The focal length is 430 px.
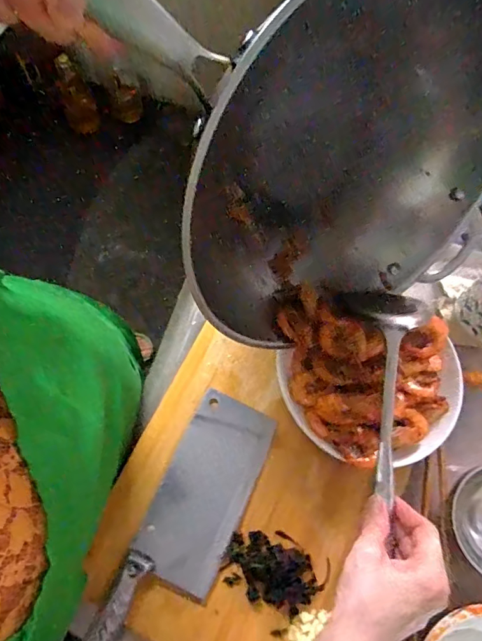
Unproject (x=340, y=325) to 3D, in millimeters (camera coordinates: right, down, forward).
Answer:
(106, 6, 477)

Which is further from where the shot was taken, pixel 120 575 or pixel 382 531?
pixel 120 575

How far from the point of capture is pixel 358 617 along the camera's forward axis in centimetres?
32.6

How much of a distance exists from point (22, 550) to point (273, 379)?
1.149 ft

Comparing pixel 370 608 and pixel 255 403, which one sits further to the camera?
pixel 255 403

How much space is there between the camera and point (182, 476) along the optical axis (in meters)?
0.468

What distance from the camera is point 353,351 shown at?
475 millimetres

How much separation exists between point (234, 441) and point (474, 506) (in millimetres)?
266

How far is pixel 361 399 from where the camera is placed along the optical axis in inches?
18.44

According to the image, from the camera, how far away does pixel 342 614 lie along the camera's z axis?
32.9 cm

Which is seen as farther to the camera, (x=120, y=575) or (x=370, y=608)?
(x=120, y=575)

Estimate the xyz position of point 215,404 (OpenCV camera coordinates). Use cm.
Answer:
(-3.1, 9.6, 49.4)

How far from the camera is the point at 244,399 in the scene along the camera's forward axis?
0.515 meters

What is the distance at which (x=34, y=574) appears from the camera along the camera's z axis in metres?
0.204

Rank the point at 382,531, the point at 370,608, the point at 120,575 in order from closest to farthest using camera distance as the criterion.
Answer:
the point at 370,608, the point at 382,531, the point at 120,575

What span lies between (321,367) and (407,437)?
11.3 cm

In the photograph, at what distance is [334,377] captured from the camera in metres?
0.479

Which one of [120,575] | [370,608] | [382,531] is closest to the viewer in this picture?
[370,608]

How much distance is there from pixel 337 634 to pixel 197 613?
0.573 ft

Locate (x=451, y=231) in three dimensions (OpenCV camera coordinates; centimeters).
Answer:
(23.3, -9.9, 50.2)

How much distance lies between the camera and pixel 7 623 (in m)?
0.191

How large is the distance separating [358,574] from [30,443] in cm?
26.4

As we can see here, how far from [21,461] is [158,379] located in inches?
11.97
